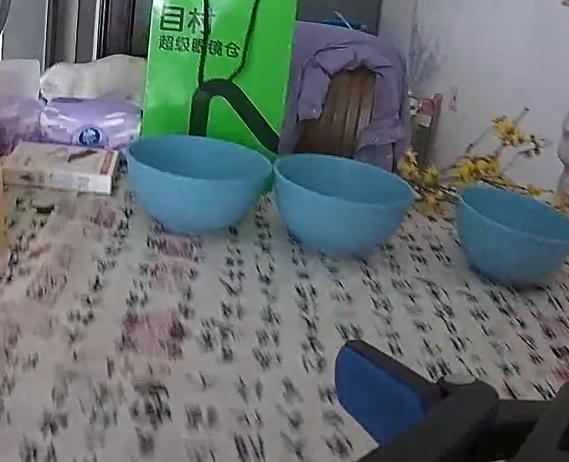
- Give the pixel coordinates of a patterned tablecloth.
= (157, 307)
